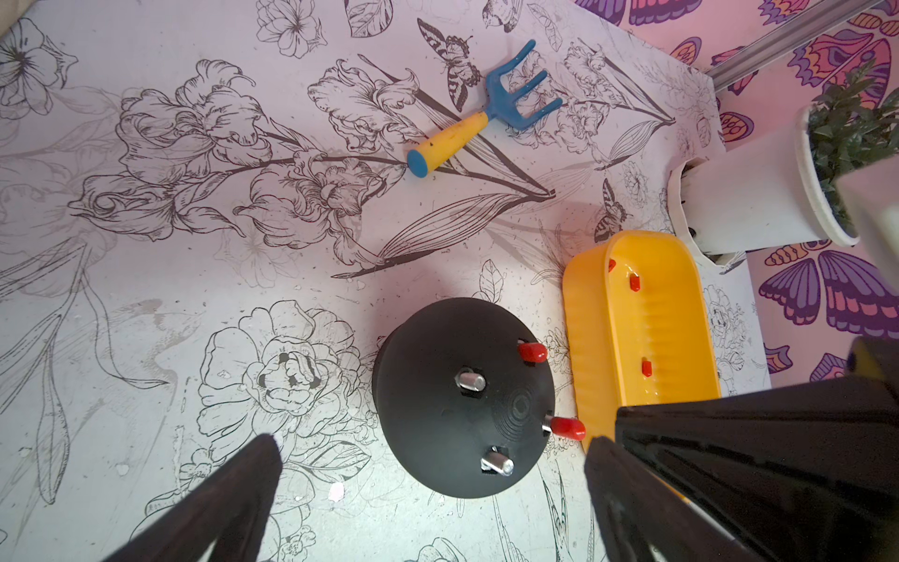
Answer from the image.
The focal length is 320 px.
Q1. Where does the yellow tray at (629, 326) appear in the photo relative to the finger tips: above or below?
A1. above

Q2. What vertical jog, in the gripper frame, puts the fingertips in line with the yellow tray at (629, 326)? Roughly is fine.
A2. down by 14 centimetres

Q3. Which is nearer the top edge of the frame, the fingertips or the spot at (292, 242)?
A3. the spot at (292, 242)

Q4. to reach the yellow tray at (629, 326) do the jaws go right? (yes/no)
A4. yes

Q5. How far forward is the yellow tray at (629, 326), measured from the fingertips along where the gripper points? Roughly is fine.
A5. 26 centimetres

